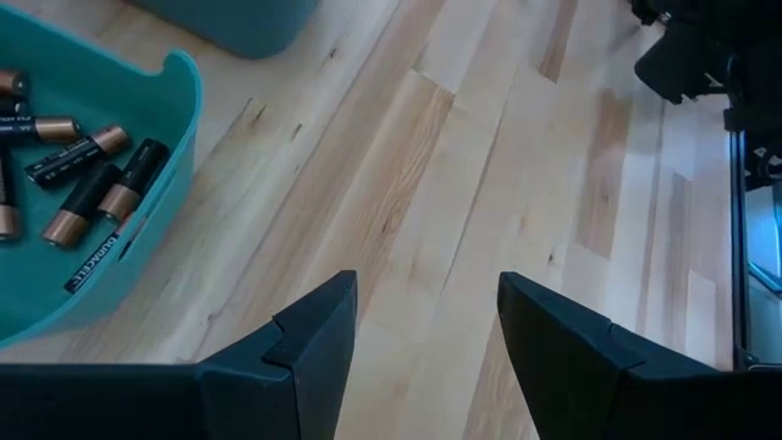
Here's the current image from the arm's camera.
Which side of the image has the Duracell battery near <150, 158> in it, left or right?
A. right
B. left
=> B
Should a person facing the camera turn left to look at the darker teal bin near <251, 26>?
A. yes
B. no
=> B
